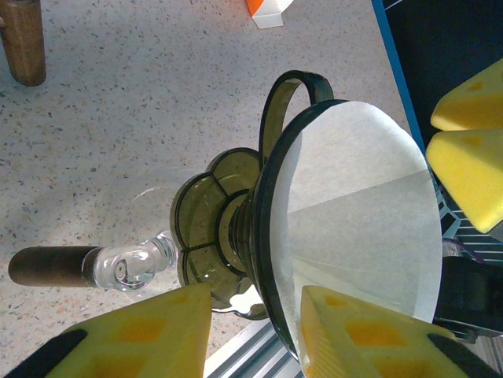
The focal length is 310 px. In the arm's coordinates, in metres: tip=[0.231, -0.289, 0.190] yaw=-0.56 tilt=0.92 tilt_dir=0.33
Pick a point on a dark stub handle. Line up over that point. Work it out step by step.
Dark stub handle: at (58, 267)
Going straight down, the gripper lands at: (255, 301)
Offset right in the picture: about -0.041 m
Offset up in the picture: about 0.006 m
Picture right, in the arm's axes = (cos(yaw), sin(yaw)) = (cos(-0.56), sin(-0.56)) = (0.847, -0.531)
Picture up, in the arm's axes = (-sin(yaw), cos(yaw)) = (0.531, 0.847)
Move = offset right * picture right + offset up * picture up = -0.041 * (0.847, -0.531) + 0.006 * (0.531, 0.847) = (-0.032, 0.027) m
New position = tip + move = (0.231, -0.289) + (-0.032, 0.027) = (0.199, -0.262) m
Distance to move = sqrt((-0.032)^2 + 0.027^2) = 0.042 m
Lined up before the move (within 0.02 m)? 0.042 >= 0.02, so no
